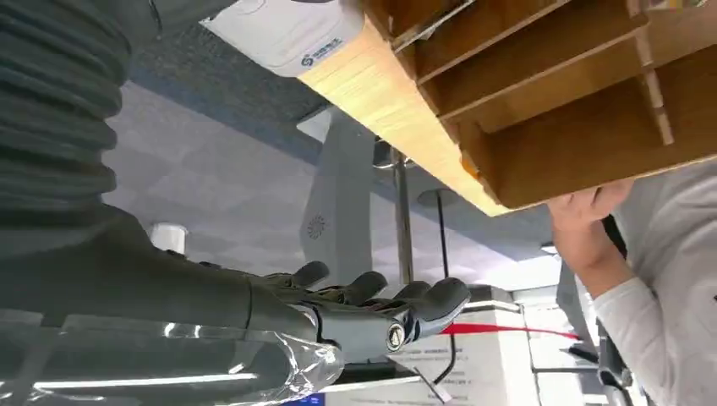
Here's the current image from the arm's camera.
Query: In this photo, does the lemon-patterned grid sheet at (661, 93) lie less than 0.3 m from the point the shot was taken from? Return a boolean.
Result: Can't see any lemon-patterned grid sheet
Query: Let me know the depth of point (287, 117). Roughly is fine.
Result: 1.6 m
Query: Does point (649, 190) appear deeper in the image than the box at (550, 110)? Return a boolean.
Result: True
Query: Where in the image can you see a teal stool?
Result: Not in frame
